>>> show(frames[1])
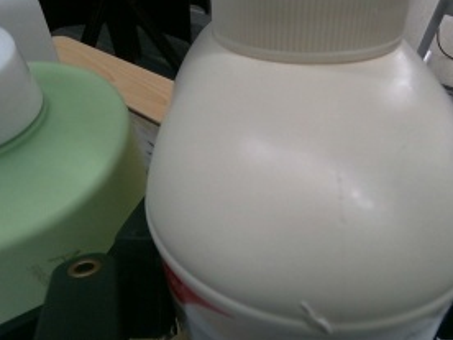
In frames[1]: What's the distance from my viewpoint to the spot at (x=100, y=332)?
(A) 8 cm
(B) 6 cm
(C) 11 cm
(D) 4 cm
(B)
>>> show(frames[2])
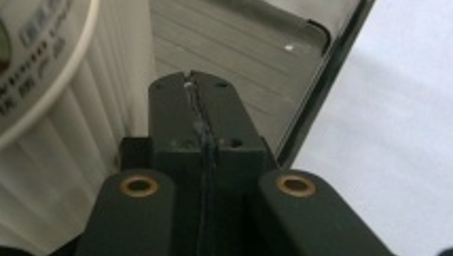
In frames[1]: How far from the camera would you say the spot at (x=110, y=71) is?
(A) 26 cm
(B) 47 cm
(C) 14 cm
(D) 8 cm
(B)
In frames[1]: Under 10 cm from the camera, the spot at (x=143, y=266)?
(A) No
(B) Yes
(B)
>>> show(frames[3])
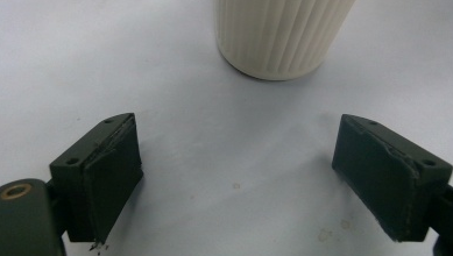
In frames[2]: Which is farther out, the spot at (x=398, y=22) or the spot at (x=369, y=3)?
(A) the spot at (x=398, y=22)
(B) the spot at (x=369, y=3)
(A)
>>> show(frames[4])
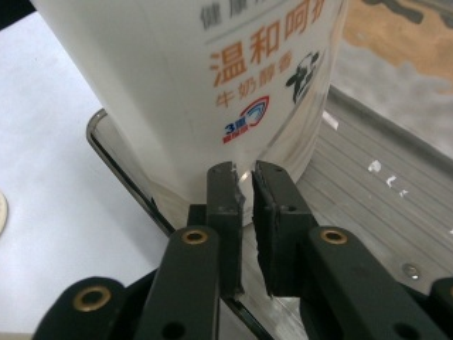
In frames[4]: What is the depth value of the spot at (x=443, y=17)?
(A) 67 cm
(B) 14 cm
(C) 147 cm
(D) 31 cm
(B)
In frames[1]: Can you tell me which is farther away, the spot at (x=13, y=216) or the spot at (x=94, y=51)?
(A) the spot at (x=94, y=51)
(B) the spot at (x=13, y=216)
(A)
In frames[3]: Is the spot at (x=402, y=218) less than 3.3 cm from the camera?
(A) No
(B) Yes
(A)
